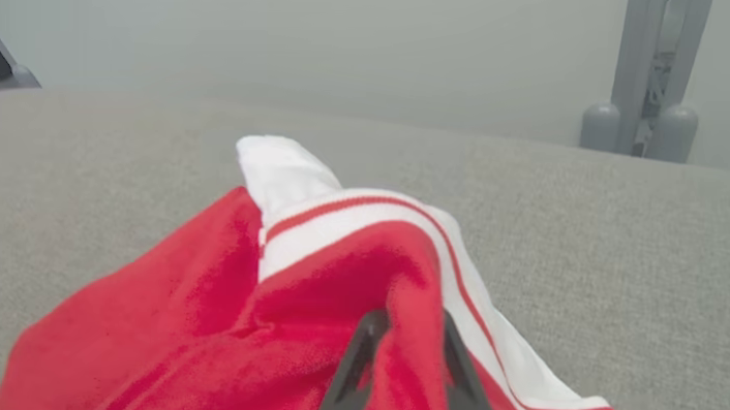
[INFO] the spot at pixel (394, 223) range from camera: 0.099 metres
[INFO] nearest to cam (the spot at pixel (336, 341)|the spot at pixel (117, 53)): the spot at pixel (336, 341)
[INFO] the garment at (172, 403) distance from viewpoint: 0.090 metres
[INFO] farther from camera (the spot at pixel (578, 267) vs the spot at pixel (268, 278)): the spot at pixel (578, 267)
